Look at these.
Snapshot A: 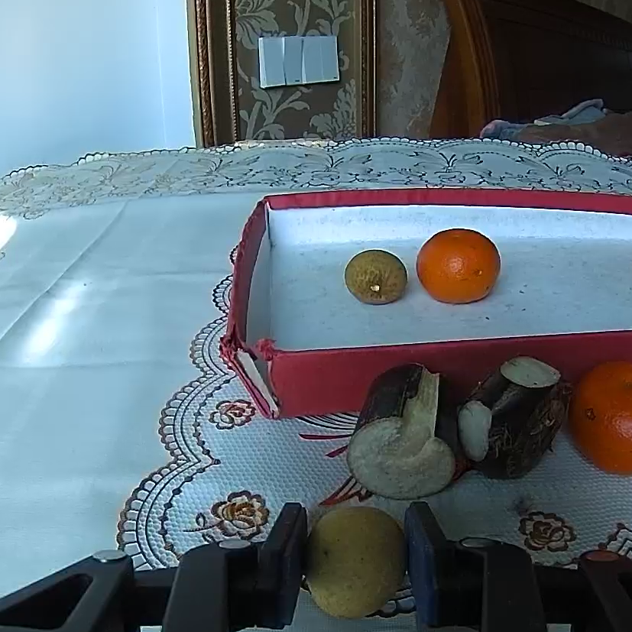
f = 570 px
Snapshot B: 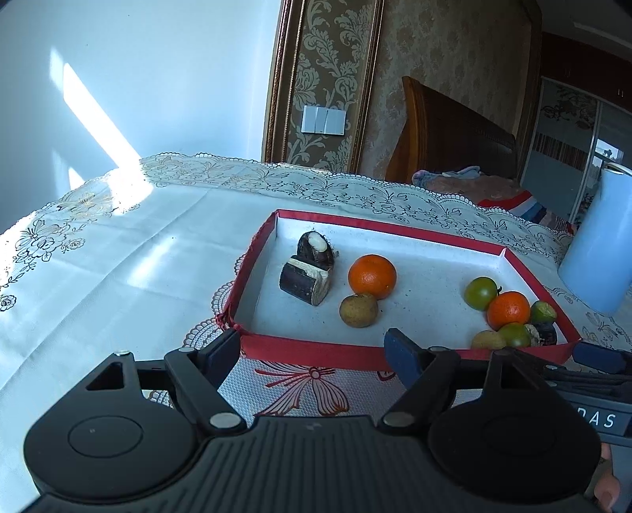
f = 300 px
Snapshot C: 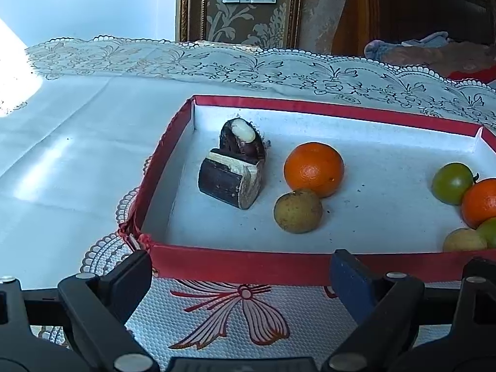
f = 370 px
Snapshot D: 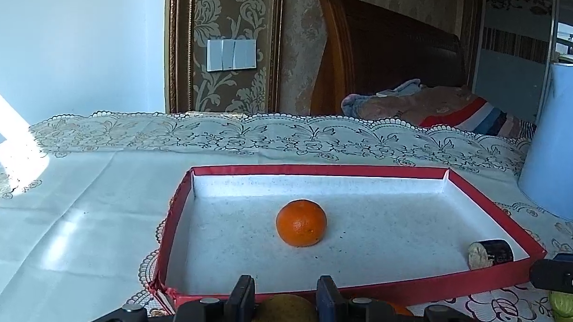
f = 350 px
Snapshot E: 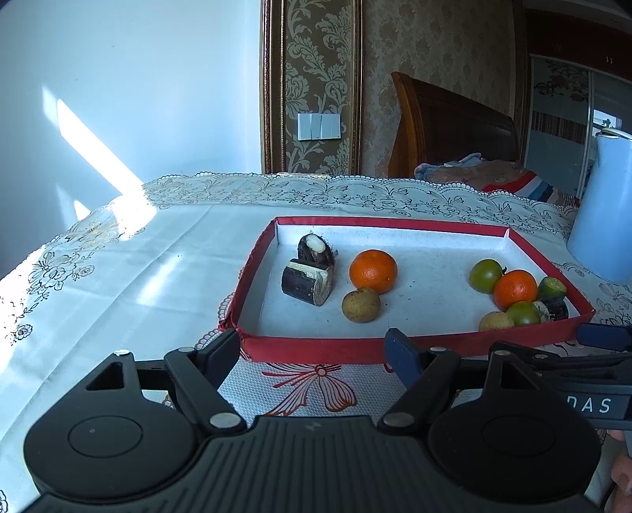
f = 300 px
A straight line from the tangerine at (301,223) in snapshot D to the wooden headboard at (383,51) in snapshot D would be 140.0 cm long.
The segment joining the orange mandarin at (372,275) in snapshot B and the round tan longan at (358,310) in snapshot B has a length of 4.2 cm.
